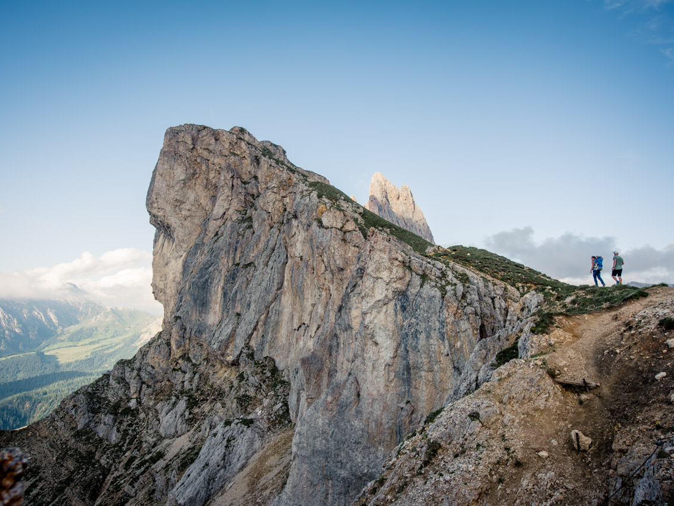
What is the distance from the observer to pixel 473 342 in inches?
1260

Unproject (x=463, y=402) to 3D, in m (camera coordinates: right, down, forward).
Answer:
(7.26, 8.65, 19.23)

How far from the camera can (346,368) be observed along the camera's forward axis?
37.6 metres

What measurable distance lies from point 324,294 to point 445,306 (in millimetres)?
22623

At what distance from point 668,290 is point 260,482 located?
44237mm

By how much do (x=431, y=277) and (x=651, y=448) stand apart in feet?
84.9

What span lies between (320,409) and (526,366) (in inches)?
939

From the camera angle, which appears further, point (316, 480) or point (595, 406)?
point (316, 480)

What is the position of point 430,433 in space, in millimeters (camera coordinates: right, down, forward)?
(5313, 10280, 18957)

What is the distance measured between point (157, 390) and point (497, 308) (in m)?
71.6

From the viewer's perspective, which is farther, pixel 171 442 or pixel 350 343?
pixel 171 442

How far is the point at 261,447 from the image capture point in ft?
153

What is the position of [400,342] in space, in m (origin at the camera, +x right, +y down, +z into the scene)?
(6.67, 9.43, 34.84)

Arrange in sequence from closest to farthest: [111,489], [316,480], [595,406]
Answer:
[595,406]
[316,480]
[111,489]

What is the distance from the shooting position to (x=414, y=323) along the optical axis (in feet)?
114

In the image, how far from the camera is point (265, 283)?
6585 centimetres

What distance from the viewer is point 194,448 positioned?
54.3 metres

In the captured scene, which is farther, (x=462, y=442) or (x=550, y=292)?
(x=550, y=292)

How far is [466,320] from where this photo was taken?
3294 centimetres

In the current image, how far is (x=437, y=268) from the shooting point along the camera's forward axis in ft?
126

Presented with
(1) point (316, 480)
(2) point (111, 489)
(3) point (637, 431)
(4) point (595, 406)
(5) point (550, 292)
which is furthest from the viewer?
(2) point (111, 489)

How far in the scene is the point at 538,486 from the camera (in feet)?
44.4

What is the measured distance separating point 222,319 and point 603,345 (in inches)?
2631
